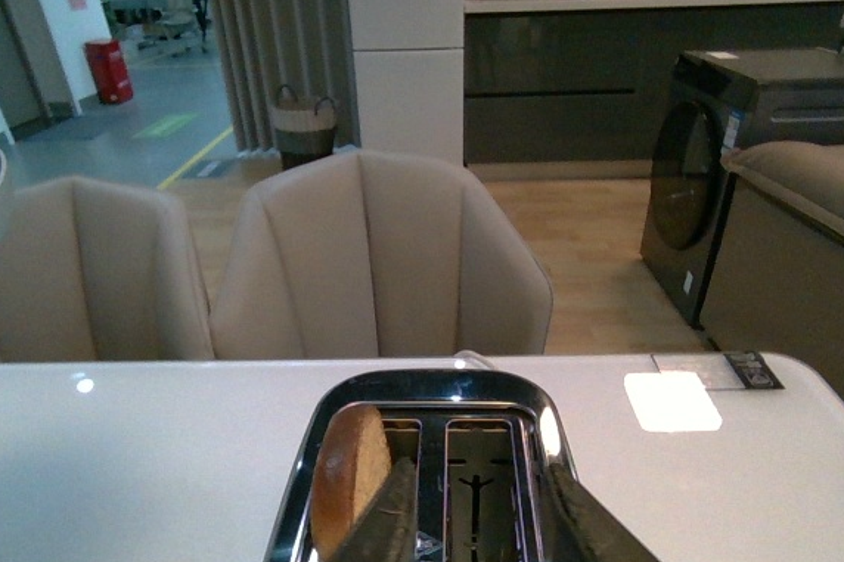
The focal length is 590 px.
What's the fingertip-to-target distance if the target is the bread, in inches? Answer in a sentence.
The bread sits 6.4 inches from the gripper's fingertips.
